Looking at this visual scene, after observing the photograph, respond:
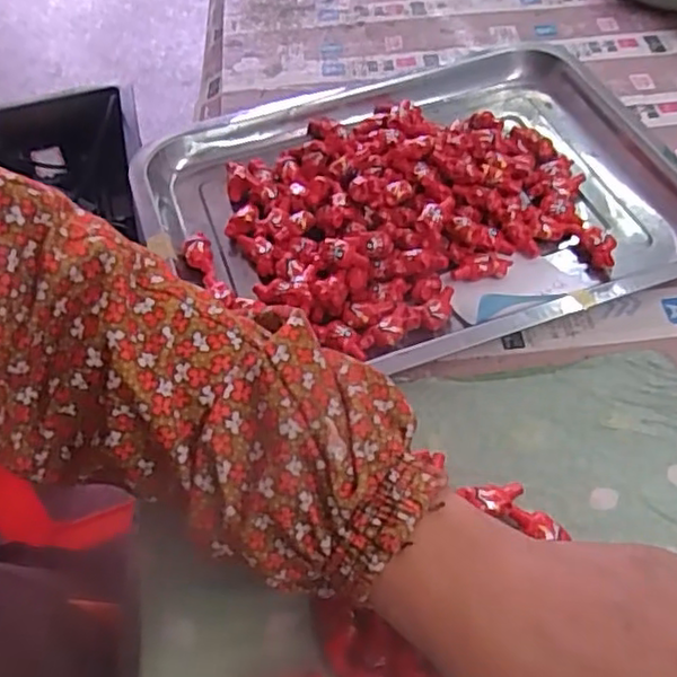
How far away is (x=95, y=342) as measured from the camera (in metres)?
0.285

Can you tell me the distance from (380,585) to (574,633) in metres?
0.070

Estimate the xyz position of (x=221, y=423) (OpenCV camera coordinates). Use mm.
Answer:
(-45, 33, 282)

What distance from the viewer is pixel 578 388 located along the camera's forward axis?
0.407 meters

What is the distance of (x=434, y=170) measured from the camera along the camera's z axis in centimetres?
48.2

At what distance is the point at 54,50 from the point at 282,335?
2.209 metres

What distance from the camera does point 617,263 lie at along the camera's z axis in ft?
1.497

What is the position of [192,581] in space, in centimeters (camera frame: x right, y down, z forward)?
(-7.0, 11.7, 35.0)

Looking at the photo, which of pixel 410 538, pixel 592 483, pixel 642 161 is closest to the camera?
pixel 410 538

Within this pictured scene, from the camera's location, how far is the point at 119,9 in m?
2.298

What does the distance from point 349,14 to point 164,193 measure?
29.5cm

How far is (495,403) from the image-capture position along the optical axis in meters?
0.404

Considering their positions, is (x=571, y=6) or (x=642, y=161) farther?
(x=571, y=6)

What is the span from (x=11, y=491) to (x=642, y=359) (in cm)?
73.2

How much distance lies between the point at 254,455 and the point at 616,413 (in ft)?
0.716

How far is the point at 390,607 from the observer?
0.268 m

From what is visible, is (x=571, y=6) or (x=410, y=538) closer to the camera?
(x=410, y=538)

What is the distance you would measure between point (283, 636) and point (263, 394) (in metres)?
0.130

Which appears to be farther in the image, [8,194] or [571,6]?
[571,6]

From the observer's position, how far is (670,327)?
0.432 meters

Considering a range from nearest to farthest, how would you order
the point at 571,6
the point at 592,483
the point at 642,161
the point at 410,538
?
the point at 410,538, the point at 592,483, the point at 642,161, the point at 571,6

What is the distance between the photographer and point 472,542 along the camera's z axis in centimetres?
27.4

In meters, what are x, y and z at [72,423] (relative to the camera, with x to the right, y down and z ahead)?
(-0.114, 0.037, 0.312)
